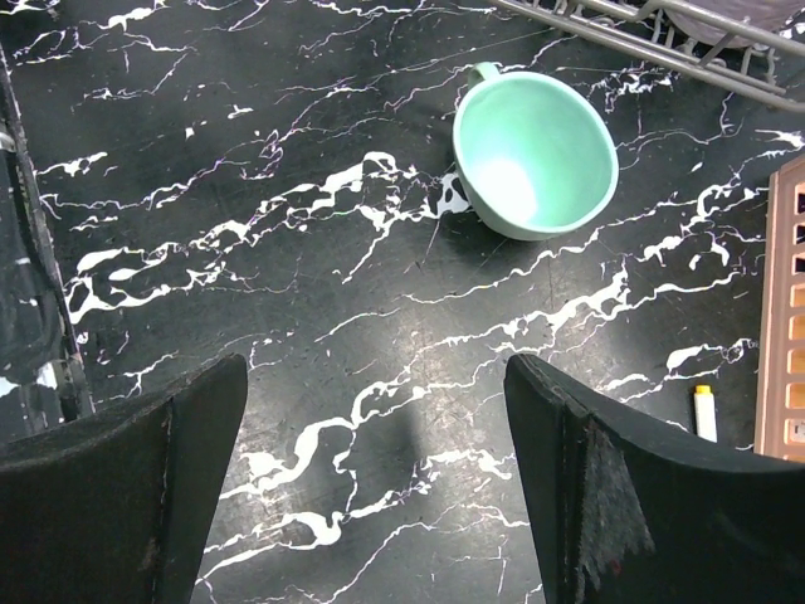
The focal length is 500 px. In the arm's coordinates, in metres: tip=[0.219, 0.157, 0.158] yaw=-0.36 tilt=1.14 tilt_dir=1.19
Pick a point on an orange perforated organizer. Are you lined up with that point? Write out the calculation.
Orange perforated organizer: pixel (781, 376)
Spot straight below the gripper: (369, 398)
Offset right in the image ≈ 0.245 m
Offset up in the image ≈ 0.011 m
Image right, in the arm's axes = (cos(yaw), sin(yaw)) = (cos(-0.36), sin(-0.36)) = (0.936, -0.352)
Image up, in the arm's axes = (-sin(yaw), cos(yaw)) = (0.352, 0.936)
Move = offset right × image right + offset up × image up = 0.245 × (0.936, -0.352) + 0.011 × (0.352, 0.936) = (0.233, -0.076) m
Target = tip + move = (0.219, 0.157) + (0.233, -0.076) = (0.452, 0.081) m
Distance to move = √(0.233² + (-0.076)²) = 0.245 m
Lined up (within 0.02 m)? 0.245 ≥ 0.02, so no
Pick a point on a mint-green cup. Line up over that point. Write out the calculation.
Mint-green cup: pixel (535, 150)
Spot straight below the gripper: (369, 398)
Offset right in the image ≈ 0.099 m
Offset up in the image ≈ 0.148 m
Image right, in the arm's axes = (cos(yaw), sin(yaw)) = (cos(-0.36), sin(-0.36)) = (0.936, -0.352)
Image up, in the arm's axes = (-sin(yaw), cos(yaw)) = (0.352, 0.936)
Move = offset right × image right + offset up × image up = 0.099 × (0.936, -0.352) + 0.148 × (0.352, 0.936) = (0.145, 0.104) m
Target = tip + move = (0.219, 0.157) + (0.145, 0.104) = (0.364, 0.261) m
Distance to move = √(0.145² + 0.104²) = 0.178 m
Lined up before moving (within 0.02 m)? 0.178 ≥ 0.02, so no
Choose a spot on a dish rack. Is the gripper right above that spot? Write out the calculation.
Dish rack: pixel (649, 44)
Spot straight below the gripper: (369, 398)
Offset right in the image ≈ 0.164 m
Offset up in the image ≈ 0.205 m
Image right, in the arm's axes = (cos(yaw), sin(yaw)) = (cos(-0.36), sin(-0.36)) = (0.936, -0.352)
Image up, in the arm's axes = (-sin(yaw), cos(yaw)) = (0.352, 0.936)
Move = offset right × image right + offset up × image up = 0.164 × (0.936, -0.352) + 0.205 × (0.352, 0.936) = (0.226, 0.134) m
Target = tip + move = (0.219, 0.157) + (0.226, 0.134) = (0.445, 0.291) m
Distance to move = √(0.226² + 0.134²) = 0.263 m
Lined up (within 0.02 m)? 0.263 ≥ 0.02, so no
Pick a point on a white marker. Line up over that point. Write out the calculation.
White marker: pixel (702, 397)
Spot straight below the gripper: (369, 398)
Offset right in the image ≈ 0.199 m
Offset up in the image ≈ 0.000 m
Image right, in the arm's axes = (cos(yaw), sin(yaw)) = (cos(-0.36), sin(-0.36)) = (0.936, -0.352)
Image up, in the arm's axes = (-sin(yaw), cos(yaw)) = (0.352, 0.936)
Move = offset right × image right + offset up × image up = 0.199 × (0.936, -0.352) + 0.000 × (0.352, 0.936) = (0.186, -0.070) m
Target = tip + move = (0.219, 0.157) + (0.186, -0.070) = (0.405, 0.087) m
Distance to move = √(0.186² + (-0.070)²) = 0.199 m
Lined up before moving (within 0.02 m)? 0.199 ≥ 0.02, so no
